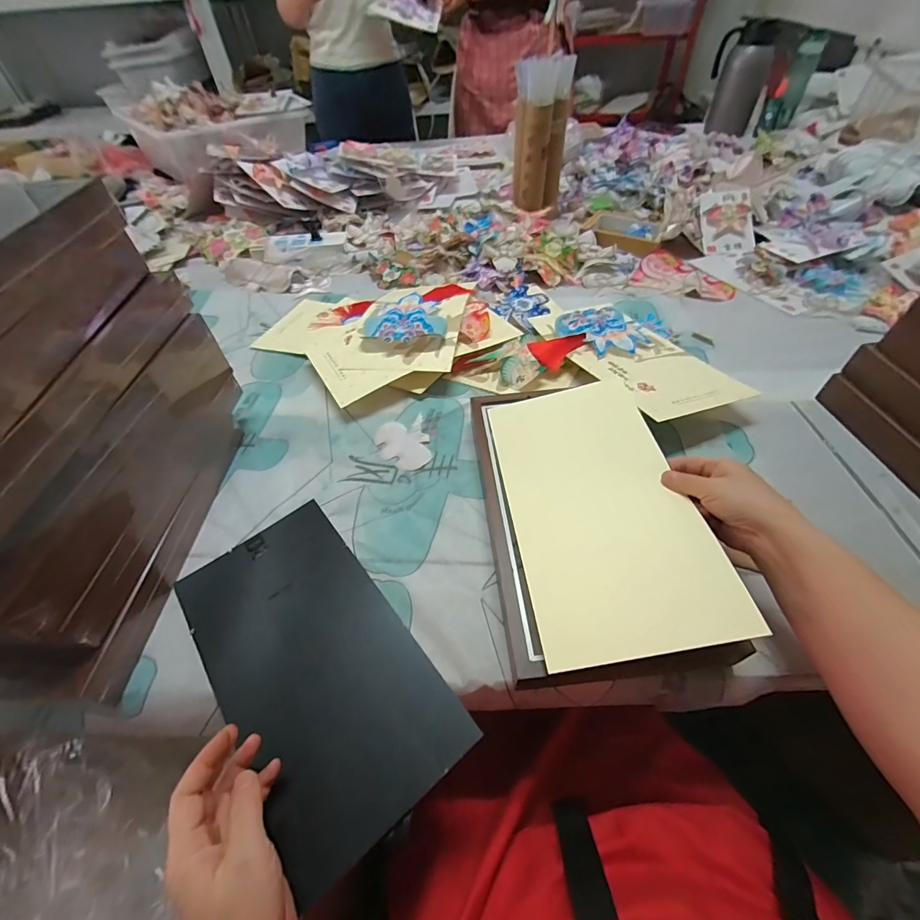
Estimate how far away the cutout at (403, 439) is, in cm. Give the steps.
Edge pixels: (378, 452), (430, 439)
Physical size ≈ 7.2 cm
Size in the image = √((430 − 378)² + (452 − 439)²) = 54 px
Focal length ≈ 420 px
Distance from the camera = focal length × physical size / size in the image = 420 × 7.2 / 54 = 56.0 cm
